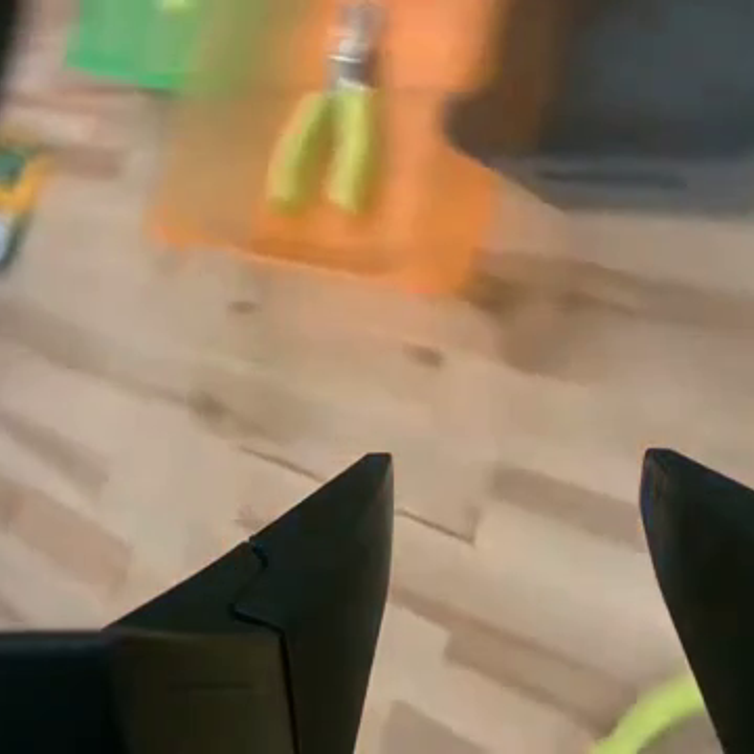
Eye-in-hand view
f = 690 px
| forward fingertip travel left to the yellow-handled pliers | 325mm |
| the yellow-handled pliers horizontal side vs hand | Left |
